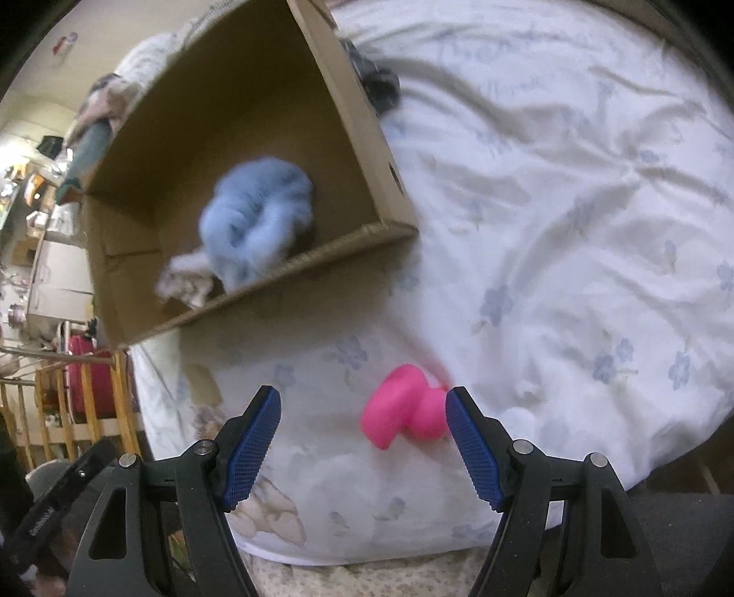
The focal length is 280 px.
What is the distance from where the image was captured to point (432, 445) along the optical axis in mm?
154

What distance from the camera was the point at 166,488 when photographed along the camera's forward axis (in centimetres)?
5.7

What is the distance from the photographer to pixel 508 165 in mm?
149

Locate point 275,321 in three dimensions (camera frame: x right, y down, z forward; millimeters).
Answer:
(-71, 2, 216)

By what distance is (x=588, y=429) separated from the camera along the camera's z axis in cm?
11.5

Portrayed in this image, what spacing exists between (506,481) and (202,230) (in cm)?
19.8

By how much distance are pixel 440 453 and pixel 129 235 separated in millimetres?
363

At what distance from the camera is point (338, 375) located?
0.19m

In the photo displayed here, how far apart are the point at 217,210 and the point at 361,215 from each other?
0.10 m

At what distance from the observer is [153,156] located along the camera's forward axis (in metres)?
0.19

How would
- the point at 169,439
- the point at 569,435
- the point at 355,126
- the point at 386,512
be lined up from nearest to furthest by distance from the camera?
the point at 355,126, the point at 569,435, the point at 386,512, the point at 169,439

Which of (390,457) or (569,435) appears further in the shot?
(390,457)

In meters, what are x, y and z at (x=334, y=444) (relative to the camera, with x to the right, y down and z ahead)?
(-0.021, 0.088, 0.183)

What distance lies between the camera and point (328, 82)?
82 mm

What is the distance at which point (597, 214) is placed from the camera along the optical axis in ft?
0.39

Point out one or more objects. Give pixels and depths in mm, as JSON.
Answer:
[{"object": "pink toy", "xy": [404, 411], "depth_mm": 132}]

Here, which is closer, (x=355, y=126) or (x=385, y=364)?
(x=355, y=126)

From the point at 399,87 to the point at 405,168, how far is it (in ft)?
0.31
